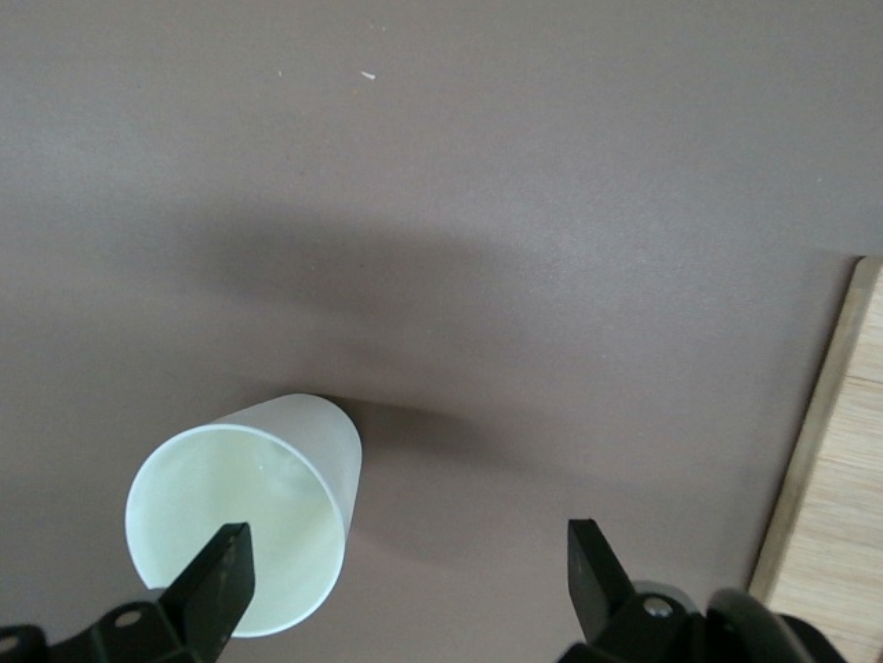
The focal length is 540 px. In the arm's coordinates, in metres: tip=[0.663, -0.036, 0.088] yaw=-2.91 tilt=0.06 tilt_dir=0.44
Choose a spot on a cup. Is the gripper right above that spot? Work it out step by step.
Cup: at (273, 466)
Spot straight below the gripper: (430, 437)
Gap right in the image: about -0.075 m
Gap up in the image: about -0.015 m
Image right, in the arm's axes = (cos(yaw), sin(yaw)) = (cos(-2.91), sin(-2.91)) = (-0.973, -0.230)
Image up, in the arm's axes = (-sin(yaw), cos(yaw)) = (0.230, -0.973)
Move = gap right * image right + gap up * image up = -0.075 * (-0.973, -0.230) + (-0.015) * (0.230, -0.973) = (0.070, 0.032) m
Target = tip + move = (0.663, -0.036) + (0.070, 0.032) = (0.733, -0.004) m
Length of the move = sqrt(0.070^2 + 0.032^2) = 0.077 m
Lined up (within 0.02 m)? 0.077 >= 0.02, so no
